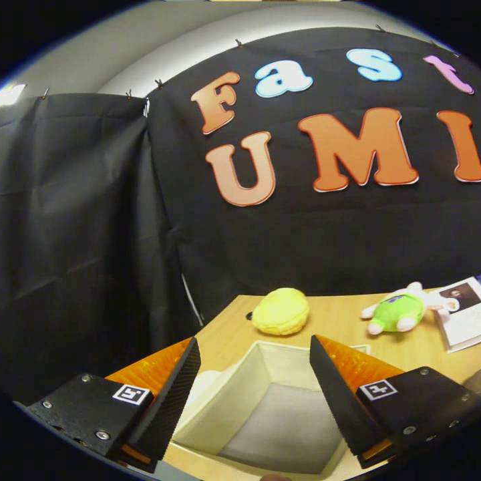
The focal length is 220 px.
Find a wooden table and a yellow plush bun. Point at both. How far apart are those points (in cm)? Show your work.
Wooden table: pixel (341, 321), depth ≈ 54.2 cm
Yellow plush bun: pixel (280, 311), depth ≈ 52.4 cm
Difference across the image ≈ 18.4 cm
Depth difference = 54.2 - 52.4 = 1.8 cm
Total distance = √(difference across the image² + depth difference²) = √(18.4² + 1.8²) = 18.5 cm
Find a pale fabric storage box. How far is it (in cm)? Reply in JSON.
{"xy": [222, 407], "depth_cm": 22.4}
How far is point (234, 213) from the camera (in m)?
0.859
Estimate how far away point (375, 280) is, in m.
0.683
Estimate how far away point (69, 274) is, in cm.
57.4
